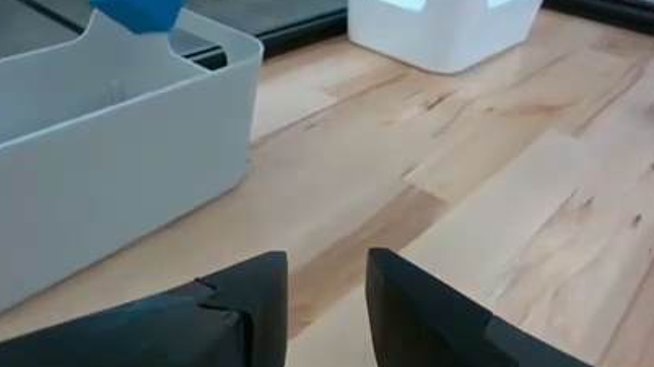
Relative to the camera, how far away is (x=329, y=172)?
0.33m

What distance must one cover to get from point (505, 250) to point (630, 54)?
0.40 metres

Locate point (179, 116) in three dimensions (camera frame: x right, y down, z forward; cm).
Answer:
(-6.8, -3.1, 23.8)

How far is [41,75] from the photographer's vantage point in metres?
0.31

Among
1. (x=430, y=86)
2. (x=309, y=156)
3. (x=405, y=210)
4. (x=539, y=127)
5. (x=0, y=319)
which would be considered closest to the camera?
(x=0, y=319)

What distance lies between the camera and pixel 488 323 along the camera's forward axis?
74mm

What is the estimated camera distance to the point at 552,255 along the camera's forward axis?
0.29 meters

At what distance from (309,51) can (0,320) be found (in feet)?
1.19

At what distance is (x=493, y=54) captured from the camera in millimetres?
524

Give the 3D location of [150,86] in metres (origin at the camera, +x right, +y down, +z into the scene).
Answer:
(-0.120, -0.066, 0.348)

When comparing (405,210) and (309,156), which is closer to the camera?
(405,210)

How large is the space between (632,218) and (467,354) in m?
0.31

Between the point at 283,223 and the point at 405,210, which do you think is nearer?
the point at 283,223

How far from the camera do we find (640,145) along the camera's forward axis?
1.338ft

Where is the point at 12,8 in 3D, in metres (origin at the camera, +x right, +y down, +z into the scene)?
(-1.728, -0.962, 2.727)

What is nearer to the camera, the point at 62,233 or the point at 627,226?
the point at 62,233

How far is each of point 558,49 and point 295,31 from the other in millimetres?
278

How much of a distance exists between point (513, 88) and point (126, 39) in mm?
324

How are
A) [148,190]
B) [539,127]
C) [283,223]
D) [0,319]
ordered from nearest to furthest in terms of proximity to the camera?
[0,319], [148,190], [283,223], [539,127]

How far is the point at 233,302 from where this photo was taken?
7.5 centimetres

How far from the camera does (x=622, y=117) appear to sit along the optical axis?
445 millimetres

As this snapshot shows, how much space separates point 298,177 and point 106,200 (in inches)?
5.00

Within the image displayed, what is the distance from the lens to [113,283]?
0.24 metres
